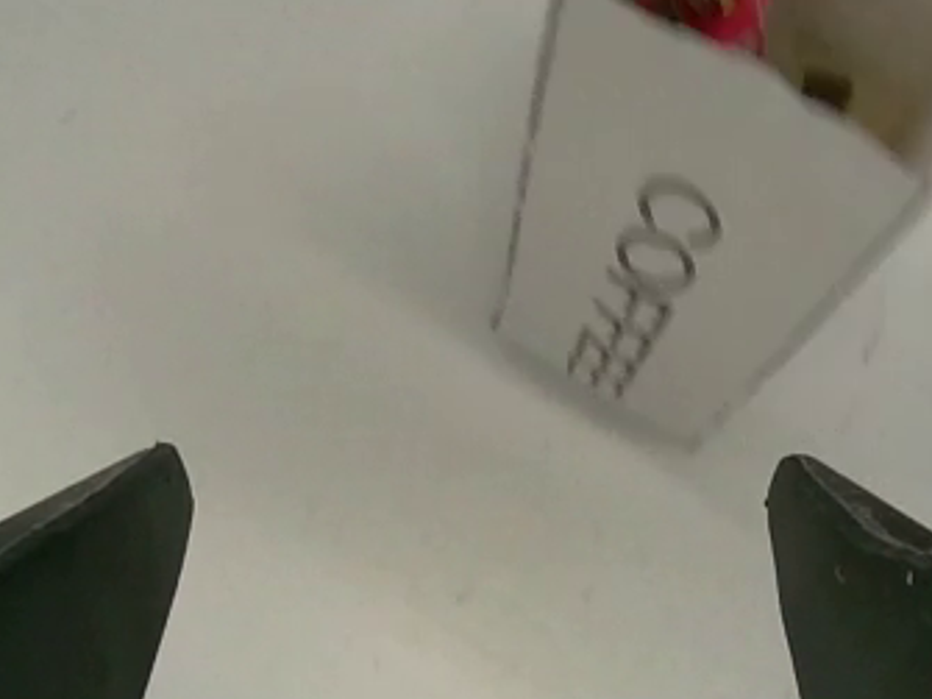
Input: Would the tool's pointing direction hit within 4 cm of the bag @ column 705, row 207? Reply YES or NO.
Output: NO
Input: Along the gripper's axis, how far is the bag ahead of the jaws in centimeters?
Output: 12.7 cm
